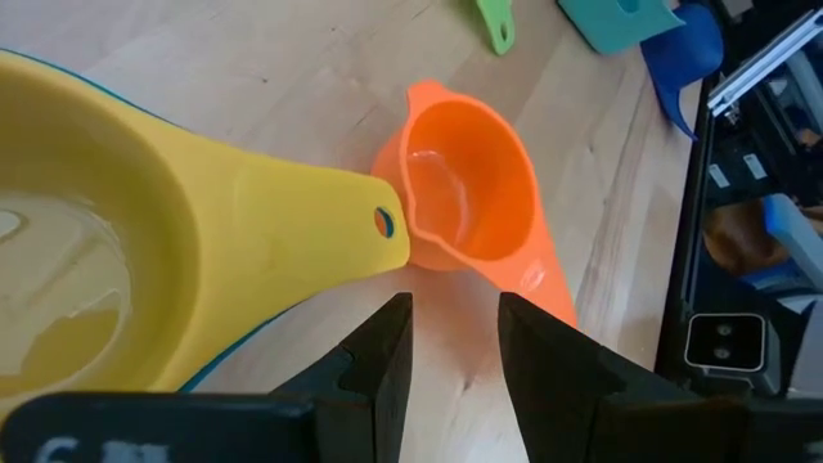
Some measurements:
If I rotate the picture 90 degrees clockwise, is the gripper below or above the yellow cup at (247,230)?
below
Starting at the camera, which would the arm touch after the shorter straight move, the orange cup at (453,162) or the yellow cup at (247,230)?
the yellow cup
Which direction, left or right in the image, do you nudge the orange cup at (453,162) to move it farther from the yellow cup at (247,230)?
right
